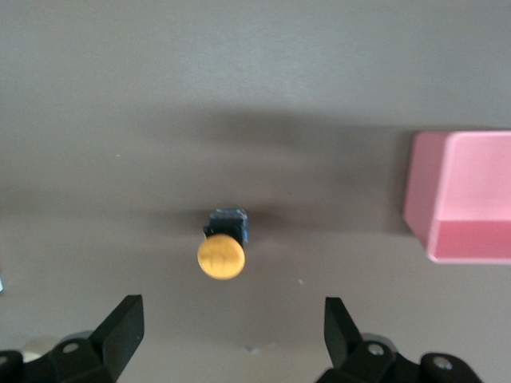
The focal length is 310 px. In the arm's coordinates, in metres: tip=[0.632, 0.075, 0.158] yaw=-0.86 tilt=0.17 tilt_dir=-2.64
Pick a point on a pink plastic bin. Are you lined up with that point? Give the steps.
Pink plastic bin: at (458, 191)
Going straight down, the gripper lands at: (250, 206)
Gap right in the picture ≈ 0.212 m
Gap up in the picture ≈ 0.016 m
Picture right, in the arm's axes = (cos(yaw), sin(yaw)) = (cos(-0.86), sin(-0.86)) = (0.652, -0.758)
Picture up, in the arm's axes = (-sin(yaw), cos(yaw)) = (0.758, 0.652)
Move = gap right × picture right + gap up × picture up = 0.212 × (0.652, -0.758) + 0.016 × (0.758, 0.652) = (0.150, -0.150) m
New position = tip + move = (0.632, 0.075) + (0.150, -0.150) = (0.782, -0.075) m
Length of the move = √(0.150² + (-0.150)²) = 0.212 m
Lined up (within 0.02 m)? 0.212 ≥ 0.02, so no
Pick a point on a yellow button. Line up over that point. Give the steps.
Yellow button: at (220, 254)
Going straight down, the gripper lands at: (250, 206)
Gap right in the picture ≈ -0.021 m
Gap up in the picture ≈ -0.015 m
Picture right, in the arm's axes = (cos(yaw), sin(yaw)) = (cos(-0.86), sin(-0.86)) = (0.652, -0.758)
Picture up, in the arm's axes = (-sin(yaw), cos(yaw)) = (0.758, 0.652)
Move = gap right × picture right + gap up × picture up = -0.021 × (0.652, -0.758) + (-0.015) × (0.758, 0.652) = (-0.025, 0.006) m
New position = tip + move = (0.632, 0.075) + (-0.025, 0.006) = (0.607, 0.081) m
Length of the move = √((-0.025)² + 0.006²) = 0.026 m
Lined up before the move (within 0.02 m)? 0.026 ≥ 0.02, so no
